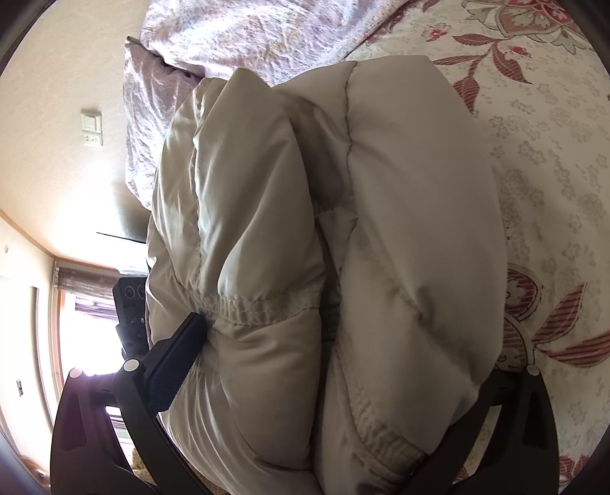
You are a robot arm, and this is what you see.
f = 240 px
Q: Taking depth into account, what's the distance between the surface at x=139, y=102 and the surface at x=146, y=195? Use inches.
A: about 15.2 inches
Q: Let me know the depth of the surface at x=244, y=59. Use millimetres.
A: about 234 millimetres
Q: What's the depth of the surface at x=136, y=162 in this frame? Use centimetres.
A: about 51.0 centimetres
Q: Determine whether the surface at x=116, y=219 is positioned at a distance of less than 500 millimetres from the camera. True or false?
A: false
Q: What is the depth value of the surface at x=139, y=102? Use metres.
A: about 0.327 metres
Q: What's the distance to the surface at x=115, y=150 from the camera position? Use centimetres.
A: about 57.2 centimetres
